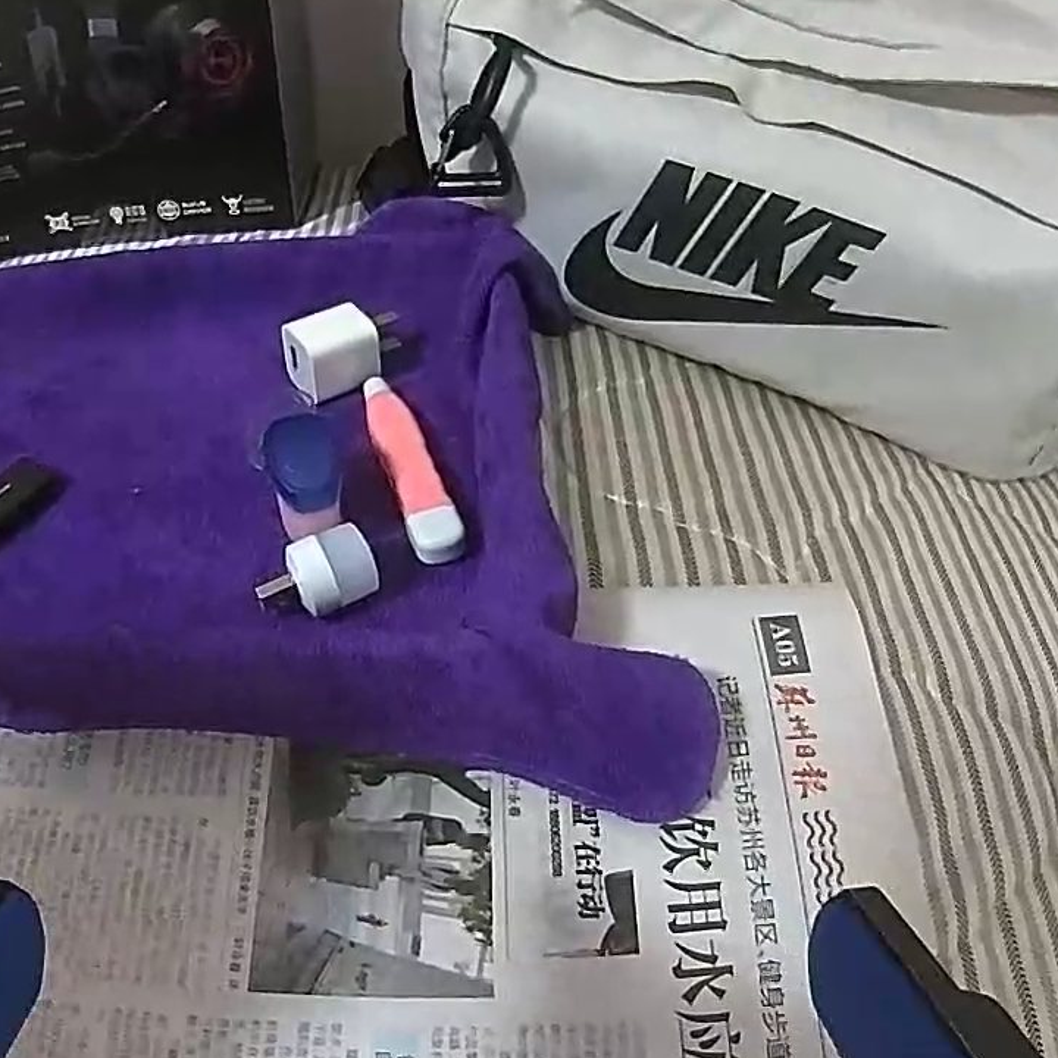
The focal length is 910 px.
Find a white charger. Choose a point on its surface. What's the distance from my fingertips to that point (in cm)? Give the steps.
Where the fingertips would meet: at (437, 880), depth: about 12.9 cm
White charger: at (331, 350), depth: about 31.6 cm
Forward = object depth - fingertip depth = 31.6 - 12.9 = 18.7 cm
Right of the fingertips: about -3.7 cm
Down from the fingertips: about -13.8 cm
Distance = sqrt(forward^2 + right^2 + down^2) = sqrt(18.7^2 + (-3.7)^2 + (-13.8)^2) = 23.5 cm
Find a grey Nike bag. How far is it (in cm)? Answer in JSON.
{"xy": [795, 138], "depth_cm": 26.0}
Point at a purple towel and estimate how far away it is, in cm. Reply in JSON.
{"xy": [127, 371], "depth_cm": 35.2}
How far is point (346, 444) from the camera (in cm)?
31.8
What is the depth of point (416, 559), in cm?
28.3
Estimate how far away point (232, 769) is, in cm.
24.7
